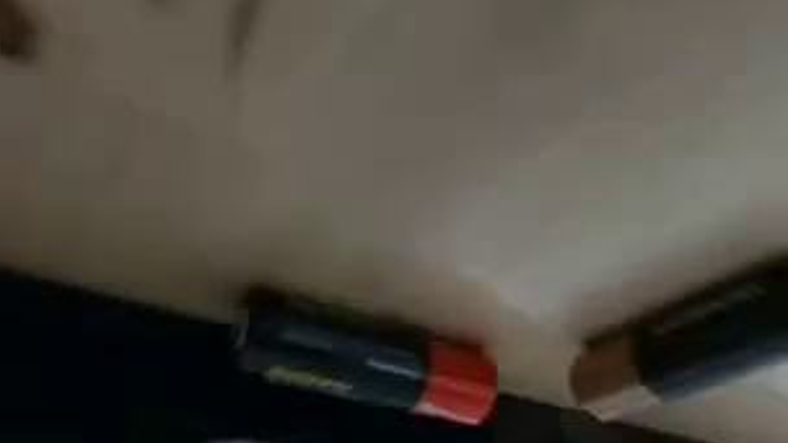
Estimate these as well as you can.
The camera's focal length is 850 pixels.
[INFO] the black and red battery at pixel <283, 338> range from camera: 14.1 cm
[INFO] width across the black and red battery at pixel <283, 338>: 1.5 cm
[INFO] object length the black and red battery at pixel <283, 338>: 4.8 cm
